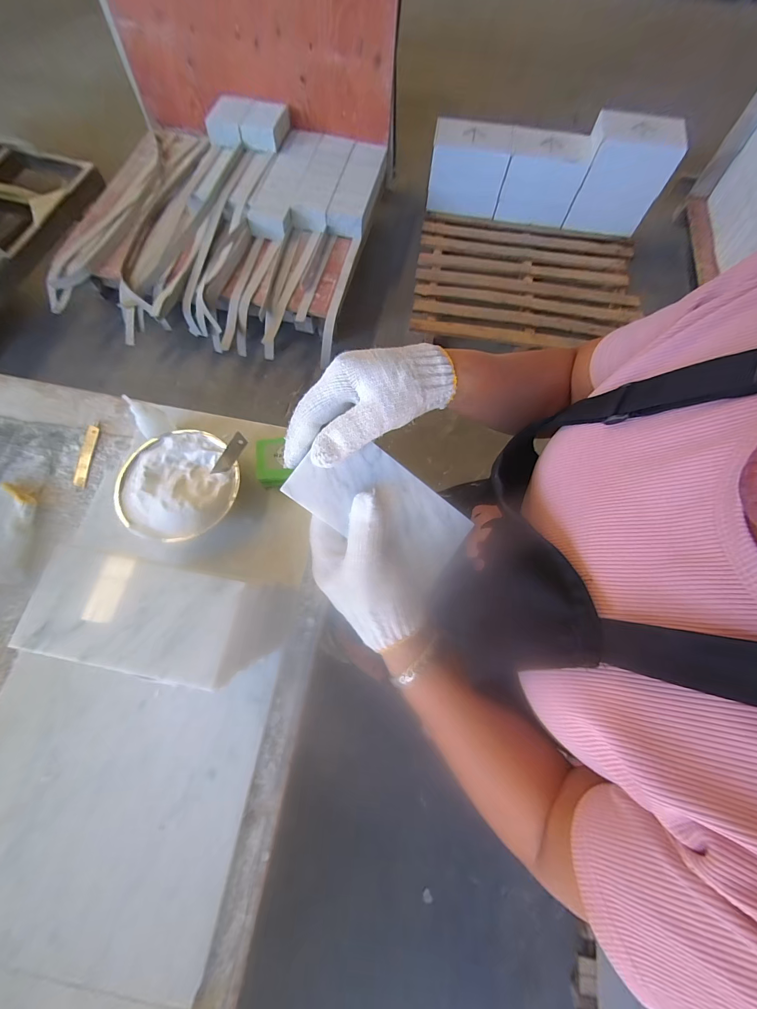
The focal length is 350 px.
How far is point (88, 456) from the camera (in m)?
0.49
